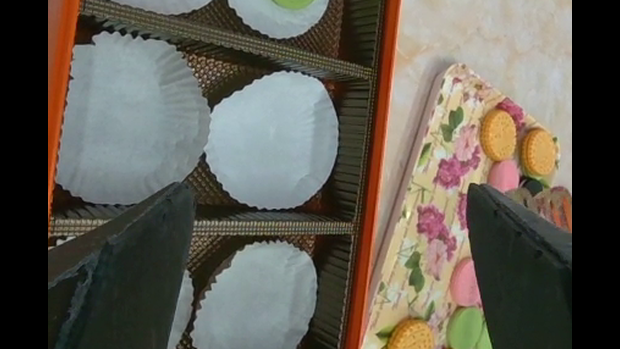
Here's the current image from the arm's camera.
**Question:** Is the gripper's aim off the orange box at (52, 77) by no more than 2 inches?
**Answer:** No

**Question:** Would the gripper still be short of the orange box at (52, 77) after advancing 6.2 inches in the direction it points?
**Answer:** No

